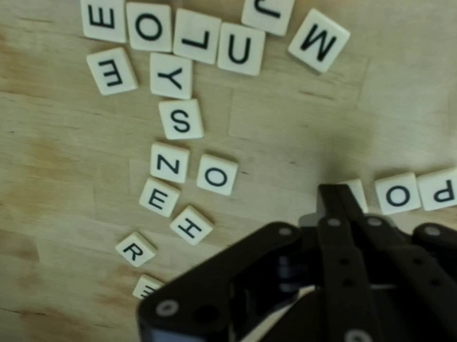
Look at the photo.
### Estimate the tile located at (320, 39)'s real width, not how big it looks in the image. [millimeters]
Around 19 mm, I'd say.

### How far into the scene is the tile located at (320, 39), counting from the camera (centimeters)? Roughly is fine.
Estimated at 14 cm.

